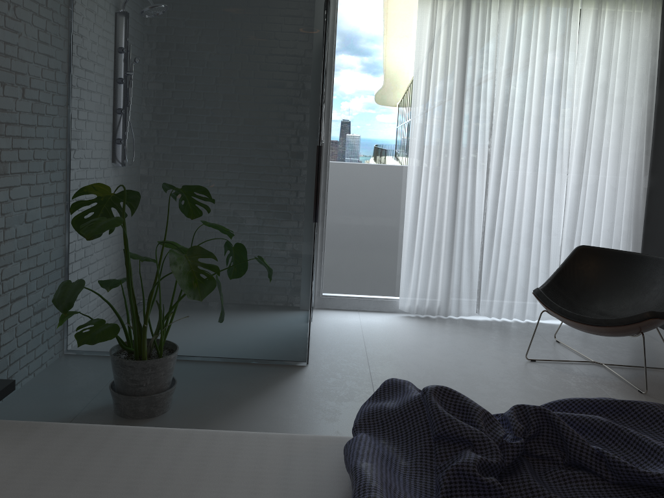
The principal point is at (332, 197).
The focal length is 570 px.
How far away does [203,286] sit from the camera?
2256 millimetres

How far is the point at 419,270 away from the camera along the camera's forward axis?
4411mm

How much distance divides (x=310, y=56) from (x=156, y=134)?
0.96 meters

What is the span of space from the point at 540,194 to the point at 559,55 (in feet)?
3.44

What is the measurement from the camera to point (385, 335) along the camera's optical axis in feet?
12.9

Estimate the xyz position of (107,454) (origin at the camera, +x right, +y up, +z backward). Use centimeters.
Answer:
(-58, -66, -147)

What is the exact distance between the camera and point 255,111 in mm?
3192

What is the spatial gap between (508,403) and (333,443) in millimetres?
1671

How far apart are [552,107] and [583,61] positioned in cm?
40

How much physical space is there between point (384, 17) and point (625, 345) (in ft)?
9.66

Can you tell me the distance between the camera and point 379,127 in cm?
445

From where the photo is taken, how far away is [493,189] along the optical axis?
14.4 feet

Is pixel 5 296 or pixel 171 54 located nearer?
pixel 5 296

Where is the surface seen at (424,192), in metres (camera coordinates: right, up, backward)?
(0.71, 0.04, -4.37)

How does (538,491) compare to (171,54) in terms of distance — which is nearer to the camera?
(538,491)

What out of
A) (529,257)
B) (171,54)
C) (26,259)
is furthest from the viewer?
(529,257)

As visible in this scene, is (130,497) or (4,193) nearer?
(130,497)

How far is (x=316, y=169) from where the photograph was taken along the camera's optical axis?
130 inches

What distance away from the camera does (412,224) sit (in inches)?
173

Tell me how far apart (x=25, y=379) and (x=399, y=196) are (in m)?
2.79

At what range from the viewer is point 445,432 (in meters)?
1.31

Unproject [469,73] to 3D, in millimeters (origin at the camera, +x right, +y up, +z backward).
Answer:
(1037, 940, -4331)

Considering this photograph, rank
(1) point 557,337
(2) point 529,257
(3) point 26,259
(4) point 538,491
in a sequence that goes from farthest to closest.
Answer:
(2) point 529,257 → (1) point 557,337 → (3) point 26,259 → (4) point 538,491
